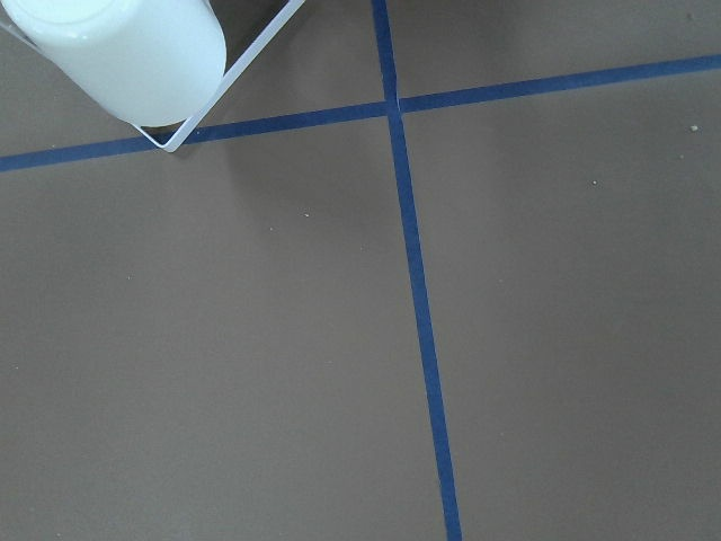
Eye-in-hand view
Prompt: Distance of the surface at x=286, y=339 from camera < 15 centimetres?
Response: nope

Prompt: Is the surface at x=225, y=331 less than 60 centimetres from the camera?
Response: yep

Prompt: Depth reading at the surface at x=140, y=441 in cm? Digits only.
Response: 35.2

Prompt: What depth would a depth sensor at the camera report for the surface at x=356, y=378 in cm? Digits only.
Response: 35.1

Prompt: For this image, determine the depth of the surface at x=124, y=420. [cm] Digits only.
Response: 35.2

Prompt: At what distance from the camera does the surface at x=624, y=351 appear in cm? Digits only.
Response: 34.9

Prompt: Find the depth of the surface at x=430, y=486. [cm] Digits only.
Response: 35.1

